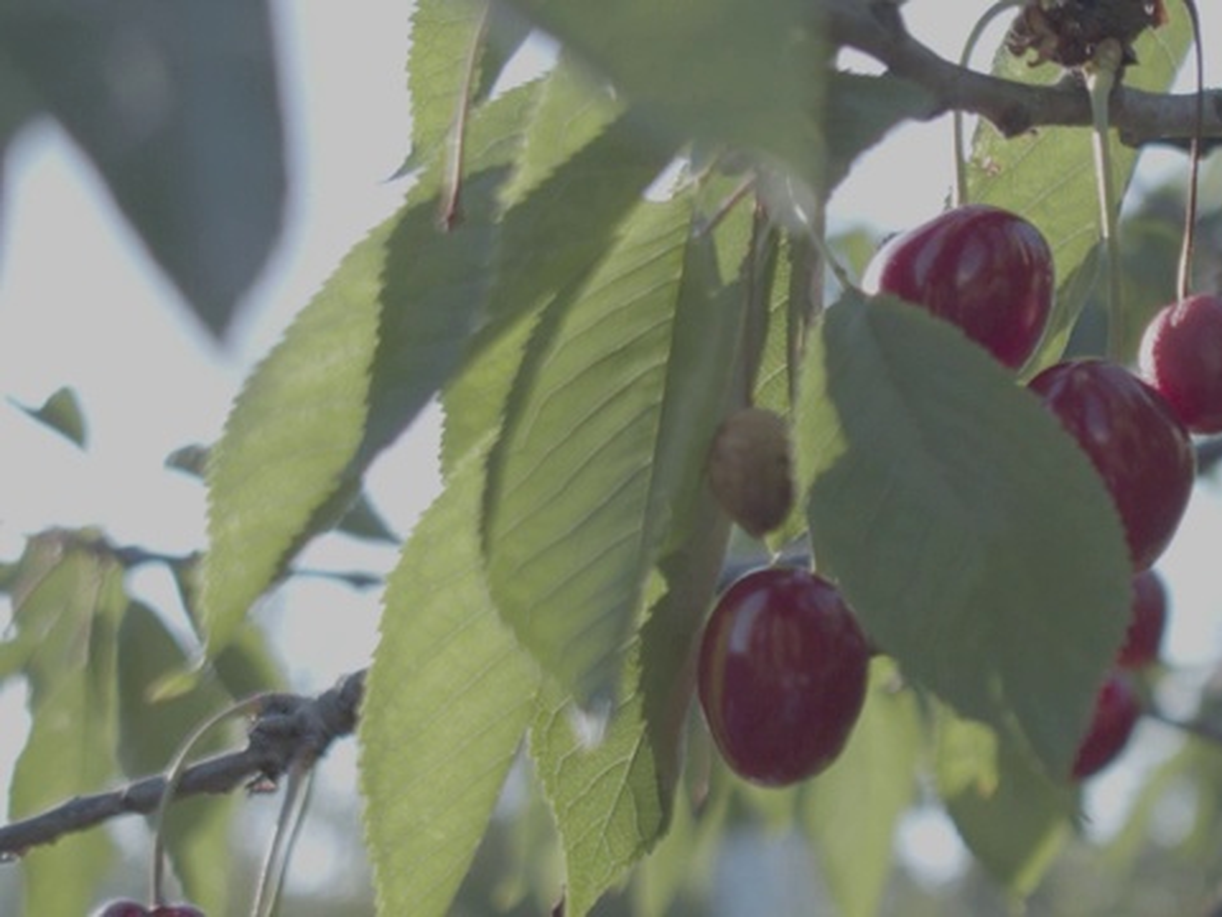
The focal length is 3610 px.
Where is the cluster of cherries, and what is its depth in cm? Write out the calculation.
Pixel: (1095, 401)
Opposite edges: (729, 762), (1187, 299)
Span in pixels = sqrt((1187 - 729)^2 + (762 - 299)^2) = 651 px
Physical span ≈ 6.8 cm
Depth = focal length * physical span / span in pixels = 3610 * 6.8 / 651 = 37.7 cm
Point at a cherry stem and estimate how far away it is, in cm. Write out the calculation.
Pixel: (1106, 179)
Opposite edges: (1101, 44), (1116, 357)
Span in pixels = sqrt((1116 - 1101)^2 + (357 - 44)^2) = 313 px
Physical span ≈ 3.5 cm
Depth = focal length * physical span / span in pixels = 3610 * 3.5 / 313 = 40.4 cm
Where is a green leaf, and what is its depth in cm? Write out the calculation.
Pixel: (347, 378)
Opposite edges: (210, 653), (530, 92)
Span in pixels = sqrt((530 - 210)^2 + (653 - 92)^2) = 646 px
Physical span ≈ 5.8 cm
Depth = focal length * physical span / span in pixels = 3610 * 5.8 / 646 = 32.4 cm
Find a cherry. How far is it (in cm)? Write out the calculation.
Pixel: (782, 676)
Opposite edges: (777, 785), (785, 569)
Span in pixels = sqrt((785 - 777)^2 + (785 - 569)^2) = 216 px
Physical span ≈ 2.3 cm
Depth = focal length * physical span / span in pixels = 3610 * 2.3 / 216 = 38.4 cm
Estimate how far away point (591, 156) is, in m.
0.33
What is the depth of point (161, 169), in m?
0.22
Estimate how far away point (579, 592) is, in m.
0.35
